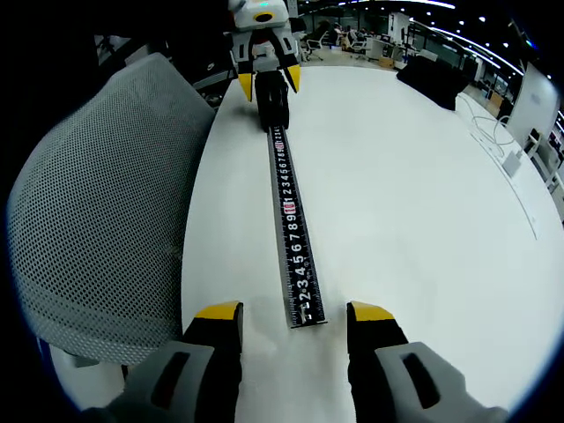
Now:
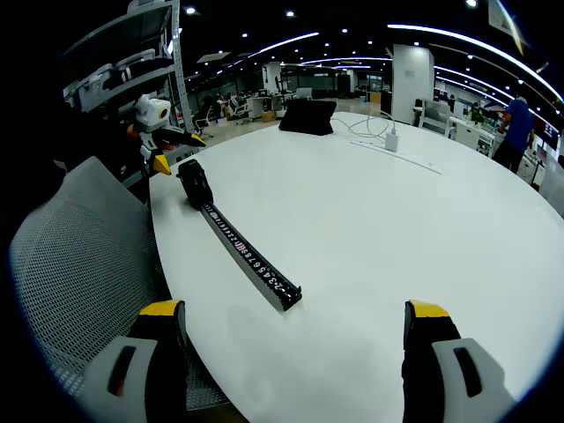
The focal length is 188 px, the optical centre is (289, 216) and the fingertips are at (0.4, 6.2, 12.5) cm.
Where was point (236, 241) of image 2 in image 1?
[288, 198]
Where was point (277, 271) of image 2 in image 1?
[314, 274]
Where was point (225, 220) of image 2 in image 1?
[289, 159]
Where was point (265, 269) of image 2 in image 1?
[303, 261]
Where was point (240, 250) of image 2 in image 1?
[286, 214]
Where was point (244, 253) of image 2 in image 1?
[289, 221]
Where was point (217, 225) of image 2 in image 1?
[276, 161]
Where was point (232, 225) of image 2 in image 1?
[294, 170]
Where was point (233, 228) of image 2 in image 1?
[293, 175]
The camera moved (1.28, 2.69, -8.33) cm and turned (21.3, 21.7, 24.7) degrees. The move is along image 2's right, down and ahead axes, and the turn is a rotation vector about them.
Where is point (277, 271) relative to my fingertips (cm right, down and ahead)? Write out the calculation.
Match in image 1: (314, 274)
Lens distortion: small
Without the rotation = (314, 274) rotated by (-21.3, -21.7, -24.7) degrees = (285, 359)
Shift in y = 359 - 271 = 88 px
Pixels from centre = 359 - 216 = 143 px
Depth = (focal length * move down - pixels from centre * move ahead) / shift = (188 * 2.69 - 143 * (-8.33)) / 88 = (505.72 - (-1191.19)) / 88 = 1696.91 / 88 = 19.3 cm
Right of the camera ≈ -1.3 cm
Down from the camera ≈ 5.9 cm
Offset = (right, down, depth) - fingertips = (-1.3, 5.9, 19.3) - (0.4, 6.2, 12.5) = (-1.7, -0.3, 6.8) cm
Between the fingers? no
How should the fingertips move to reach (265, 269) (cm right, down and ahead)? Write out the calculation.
Match in image 1: (303, 261)
Lens distortion: small
Without the rotation = (303, 261) rotated by (-21.3, -21.7, -24.7) degrees = (267, 351)
Shift in y = 351 - 269 = 82 px
Pixels from centre = 351 - 216 = 135 px
Depth = (focal length * move down - pixels from centre * move ahead) / shift = (188 * 2.69 - 135 * (-8.33)) / 82 = (505.72 - (-1124.55)) / 82 = 1630.27 / 82 = 19.9 cm
Right of the camera ≈ -2.6 cm
Down from the camera ≈ 5.8 cm
Offset = (right, down, depth) - fingertips = (-2.6, 5.8, 19.9) - (0.4, 6.2, 12.5) = (-3.0, -0.4, 7.4) cm
Between the fingers? no
